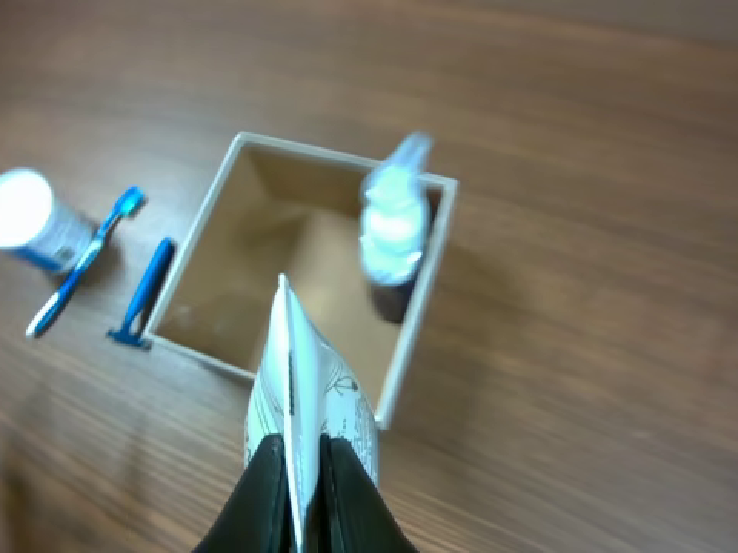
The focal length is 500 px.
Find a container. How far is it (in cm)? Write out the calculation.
Pixel: (25, 223)
Edge pixels: (5, 251), (56, 200)
Span in pixels = √((56 - 5)² + (251 - 200)²) = 72 px
Actual span ≈ 6.5 cm
Distance from the camera = focal length · actual span / span in pixels = 500 · 6.5 / 72 = 45.1 cm
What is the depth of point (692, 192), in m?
0.442
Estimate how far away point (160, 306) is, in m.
0.376
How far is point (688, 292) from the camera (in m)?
0.413
